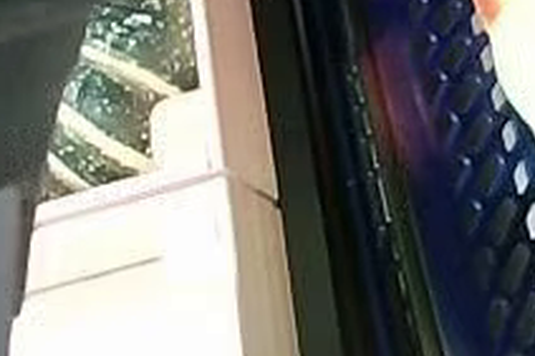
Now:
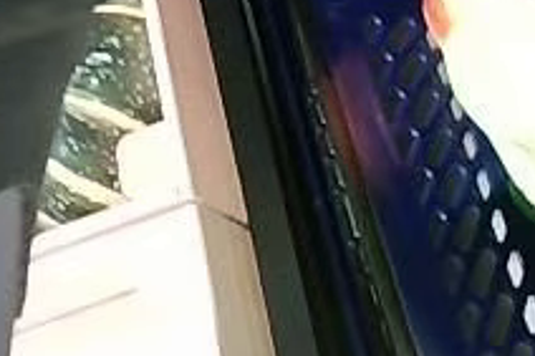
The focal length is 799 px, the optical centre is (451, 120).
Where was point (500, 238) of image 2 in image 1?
out of view
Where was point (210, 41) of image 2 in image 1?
[254, 9]
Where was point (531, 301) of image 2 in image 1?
out of view
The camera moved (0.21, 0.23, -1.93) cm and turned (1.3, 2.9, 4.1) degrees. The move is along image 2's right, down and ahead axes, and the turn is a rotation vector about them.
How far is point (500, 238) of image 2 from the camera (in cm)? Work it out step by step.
Match in image 1: out of view, so can't triangulate
Estimated depth ≈ 50.7 cm
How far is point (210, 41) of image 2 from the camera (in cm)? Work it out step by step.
Match in image 1: (254, 9)
Lens distortion: small
Without the rotation = (254, 9) rotated by (-1.3, -2.9, -4.1) degrees = (204, 42)
Disparity in x = 204 - 210 = -6 px, too small to triangulate
Estimated depth ≈ 44.2 cm
